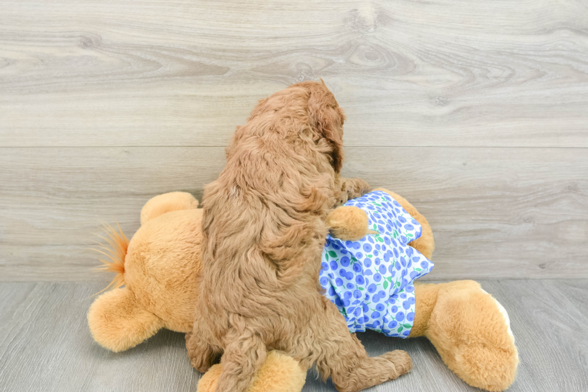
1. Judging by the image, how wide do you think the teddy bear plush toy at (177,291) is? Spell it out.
Two hundred eighteen millimetres
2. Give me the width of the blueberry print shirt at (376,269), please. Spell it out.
One hundred fifty-two millimetres
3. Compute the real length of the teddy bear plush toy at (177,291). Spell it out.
Four hundred sixty-nine millimetres
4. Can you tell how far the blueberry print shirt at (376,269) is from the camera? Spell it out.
Five hundred forty-one millimetres
